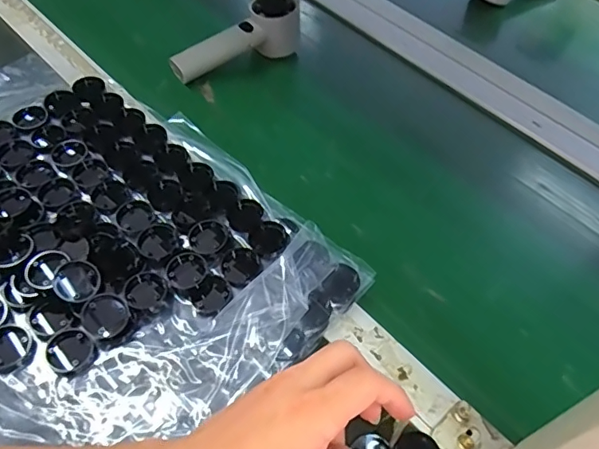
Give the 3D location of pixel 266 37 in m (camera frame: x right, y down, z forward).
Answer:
(-0.037, -0.210, 0.572)

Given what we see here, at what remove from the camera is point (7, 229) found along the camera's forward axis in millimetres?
392

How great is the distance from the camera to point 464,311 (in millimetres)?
414

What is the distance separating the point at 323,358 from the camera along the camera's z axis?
1.040 feet

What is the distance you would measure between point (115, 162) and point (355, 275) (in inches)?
9.09

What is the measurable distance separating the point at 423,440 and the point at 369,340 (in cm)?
7.9

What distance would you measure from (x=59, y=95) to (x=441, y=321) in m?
0.402

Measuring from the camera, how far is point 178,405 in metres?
0.333

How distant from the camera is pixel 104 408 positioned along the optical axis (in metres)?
0.330

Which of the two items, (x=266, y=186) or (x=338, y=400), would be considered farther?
(x=266, y=186)

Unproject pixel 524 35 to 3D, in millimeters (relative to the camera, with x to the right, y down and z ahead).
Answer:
(803, -675, 1824)

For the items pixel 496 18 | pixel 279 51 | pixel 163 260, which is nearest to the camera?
pixel 163 260

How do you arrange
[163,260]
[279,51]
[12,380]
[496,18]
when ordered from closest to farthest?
[12,380] < [163,260] < [279,51] < [496,18]

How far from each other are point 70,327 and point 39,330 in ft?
0.072

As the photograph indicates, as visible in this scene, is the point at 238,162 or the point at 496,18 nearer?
the point at 238,162

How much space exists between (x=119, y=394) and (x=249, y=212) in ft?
0.544

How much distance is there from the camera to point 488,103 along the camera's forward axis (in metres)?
0.613

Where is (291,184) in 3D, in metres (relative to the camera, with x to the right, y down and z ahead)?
(-0.008, -0.037, 0.472)

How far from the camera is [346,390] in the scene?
11.41 inches

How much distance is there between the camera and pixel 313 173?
50.4cm

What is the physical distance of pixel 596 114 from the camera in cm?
178.3

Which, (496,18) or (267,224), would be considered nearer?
(267,224)

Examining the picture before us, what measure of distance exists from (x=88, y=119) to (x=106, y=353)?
23.3cm
